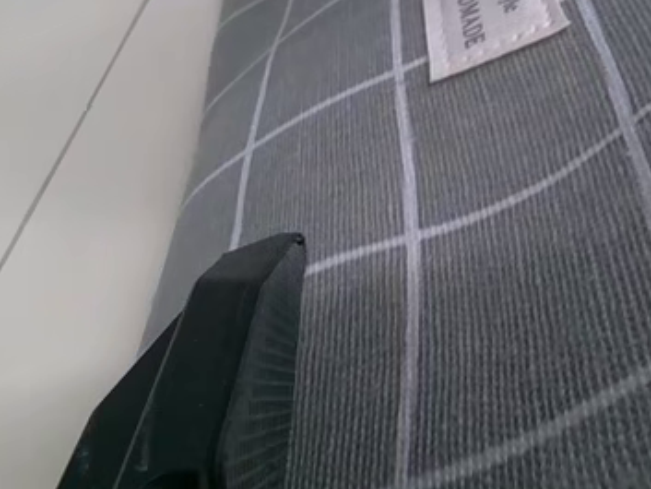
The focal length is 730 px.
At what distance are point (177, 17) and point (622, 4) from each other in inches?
6.64

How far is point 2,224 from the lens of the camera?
0.722ft

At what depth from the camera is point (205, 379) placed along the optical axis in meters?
0.071

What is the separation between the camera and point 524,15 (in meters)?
0.127

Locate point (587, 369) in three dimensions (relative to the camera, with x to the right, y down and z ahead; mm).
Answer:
(27, 13, 75)

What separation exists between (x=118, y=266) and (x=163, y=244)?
0.045 ft

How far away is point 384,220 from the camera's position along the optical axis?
11.5 centimetres

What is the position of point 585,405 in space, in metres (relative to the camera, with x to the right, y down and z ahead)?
(0.026, 0.016, 0.073)

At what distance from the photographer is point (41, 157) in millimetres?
231

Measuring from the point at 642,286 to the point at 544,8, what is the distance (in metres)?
0.068

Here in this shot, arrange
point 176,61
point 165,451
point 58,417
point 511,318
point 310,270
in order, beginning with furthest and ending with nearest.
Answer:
point 176,61, point 58,417, point 310,270, point 511,318, point 165,451

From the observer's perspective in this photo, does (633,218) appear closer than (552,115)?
Yes

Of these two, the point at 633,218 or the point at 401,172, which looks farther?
the point at 401,172

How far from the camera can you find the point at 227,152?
0.537 feet

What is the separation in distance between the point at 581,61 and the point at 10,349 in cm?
15.1

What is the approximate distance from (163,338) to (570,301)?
0.151 ft

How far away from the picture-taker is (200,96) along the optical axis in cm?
21.3

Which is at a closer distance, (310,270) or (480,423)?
(480,423)

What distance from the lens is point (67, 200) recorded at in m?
0.213

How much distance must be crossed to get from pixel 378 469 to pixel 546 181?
0.045 metres

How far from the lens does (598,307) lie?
0.079 metres

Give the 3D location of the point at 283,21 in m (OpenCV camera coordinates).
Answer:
(-0.011, -0.059, 0.189)

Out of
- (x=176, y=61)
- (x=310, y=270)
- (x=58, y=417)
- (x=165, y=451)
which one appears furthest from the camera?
(x=176, y=61)
